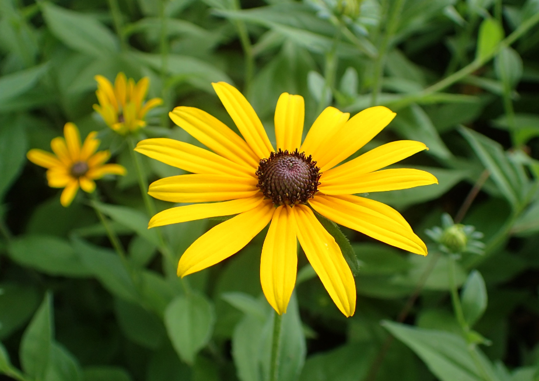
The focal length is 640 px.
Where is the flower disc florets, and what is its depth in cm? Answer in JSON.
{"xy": [288, 177], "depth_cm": 16.3}
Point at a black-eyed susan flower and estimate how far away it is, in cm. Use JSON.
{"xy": [283, 189], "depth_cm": 16.4}
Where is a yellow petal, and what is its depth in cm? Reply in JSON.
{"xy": [191, 158], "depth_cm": 16.0}
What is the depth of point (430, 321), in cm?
24.3
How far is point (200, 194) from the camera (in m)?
0.159
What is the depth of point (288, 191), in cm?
16.3
